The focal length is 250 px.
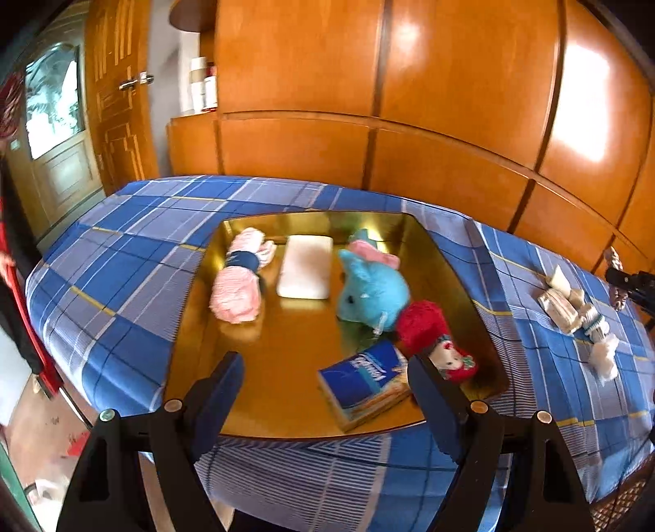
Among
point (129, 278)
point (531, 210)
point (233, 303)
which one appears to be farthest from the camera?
point (531, 210)

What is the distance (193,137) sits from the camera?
556mm

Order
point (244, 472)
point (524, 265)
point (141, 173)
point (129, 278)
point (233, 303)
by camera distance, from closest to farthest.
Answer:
1. point (244, 472)
2. point (233, 303)
3. point (129, 278)
4. point (524, 265)
5. point (141, 173)

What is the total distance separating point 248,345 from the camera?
0.240 metres

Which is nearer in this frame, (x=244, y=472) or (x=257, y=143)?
(x=244, y=472)

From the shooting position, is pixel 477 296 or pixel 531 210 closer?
pixel 477 296

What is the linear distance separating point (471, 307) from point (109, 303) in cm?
45.6

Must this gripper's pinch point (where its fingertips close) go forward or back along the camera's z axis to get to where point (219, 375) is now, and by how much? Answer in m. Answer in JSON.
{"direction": "back", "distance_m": 0.041}

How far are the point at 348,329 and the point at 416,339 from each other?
0.075 metres

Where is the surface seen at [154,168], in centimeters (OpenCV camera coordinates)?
(-79.6, -54.4, 87.8)

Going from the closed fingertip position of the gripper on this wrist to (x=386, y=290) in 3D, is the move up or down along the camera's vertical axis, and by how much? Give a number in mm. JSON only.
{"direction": "up", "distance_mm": 30}

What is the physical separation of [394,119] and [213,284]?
456mm

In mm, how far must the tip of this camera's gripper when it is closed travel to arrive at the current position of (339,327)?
133

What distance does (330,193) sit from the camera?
48.9 cm

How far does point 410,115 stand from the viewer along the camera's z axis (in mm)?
403

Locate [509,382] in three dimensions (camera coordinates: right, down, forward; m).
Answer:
(0.153, 0.081, 0.156)

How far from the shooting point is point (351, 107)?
42.3 cm

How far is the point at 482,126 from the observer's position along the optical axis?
1.193 ft

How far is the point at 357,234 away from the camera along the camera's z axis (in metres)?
0.316

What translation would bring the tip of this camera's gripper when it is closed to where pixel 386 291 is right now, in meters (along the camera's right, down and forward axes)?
(0.054, -0.030, 0.086)

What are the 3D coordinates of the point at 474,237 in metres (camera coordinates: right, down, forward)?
(0.285, -0.090, 0.415)

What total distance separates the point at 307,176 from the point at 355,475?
579 mm

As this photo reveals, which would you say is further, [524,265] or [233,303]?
[524,265]

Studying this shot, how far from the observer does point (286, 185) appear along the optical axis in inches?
20.30

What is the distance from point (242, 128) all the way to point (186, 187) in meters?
0.202

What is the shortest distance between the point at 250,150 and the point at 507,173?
2.007 ft

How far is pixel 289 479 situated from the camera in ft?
0.497
